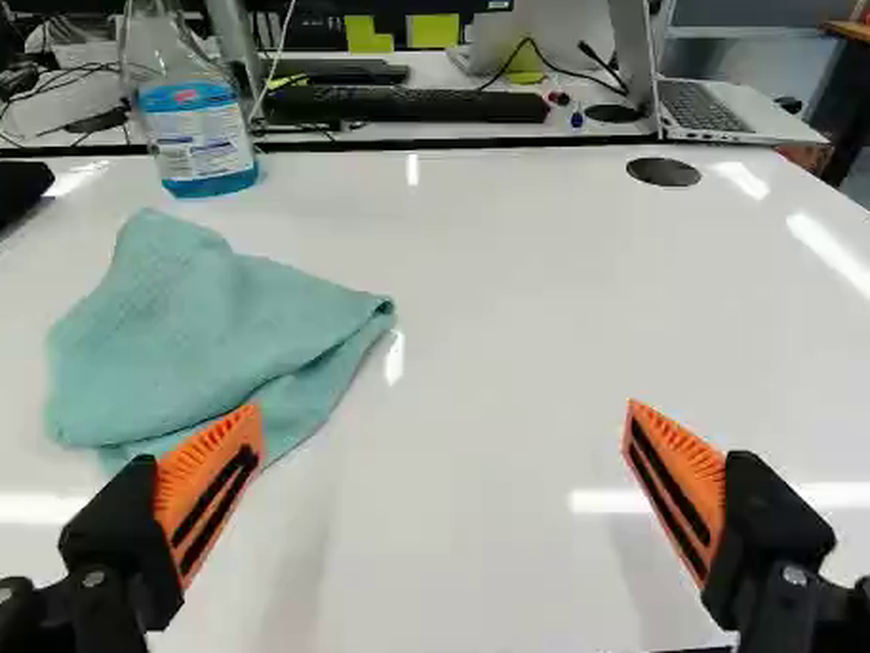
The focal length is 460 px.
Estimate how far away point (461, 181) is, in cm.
55.9
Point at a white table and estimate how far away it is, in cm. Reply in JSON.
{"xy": [612, 299], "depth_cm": 37.3}
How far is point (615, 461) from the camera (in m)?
0.254
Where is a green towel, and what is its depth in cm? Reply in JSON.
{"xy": [202, 337], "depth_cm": 30.0}
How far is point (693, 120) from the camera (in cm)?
67.4
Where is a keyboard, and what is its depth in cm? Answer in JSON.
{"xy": [402, 105], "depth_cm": 69.8}
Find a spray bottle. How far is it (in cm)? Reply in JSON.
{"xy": [187, 79], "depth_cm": 44.5}
